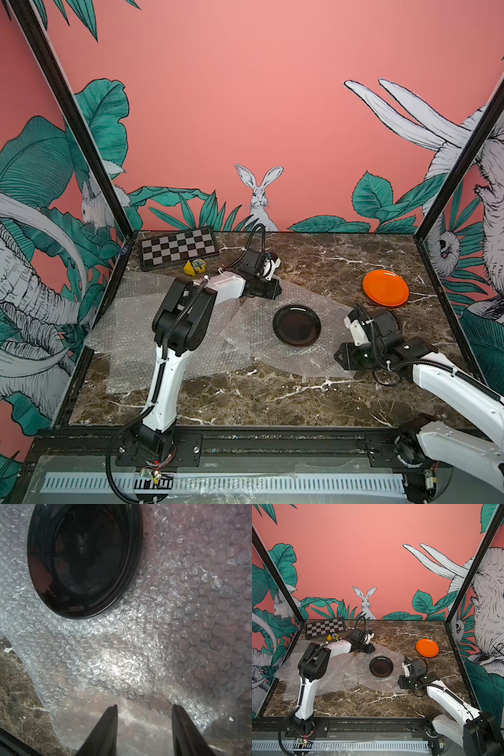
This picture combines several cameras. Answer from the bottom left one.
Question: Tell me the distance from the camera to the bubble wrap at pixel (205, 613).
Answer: 13.0 centimeters.

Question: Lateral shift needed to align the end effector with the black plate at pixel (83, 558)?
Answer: Left 6.8 centimeters.

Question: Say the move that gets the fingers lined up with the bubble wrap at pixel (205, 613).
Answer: Right 5.6 centimeters, then up 4.5 centimeters.

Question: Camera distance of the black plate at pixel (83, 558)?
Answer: 15.7 centimeters.

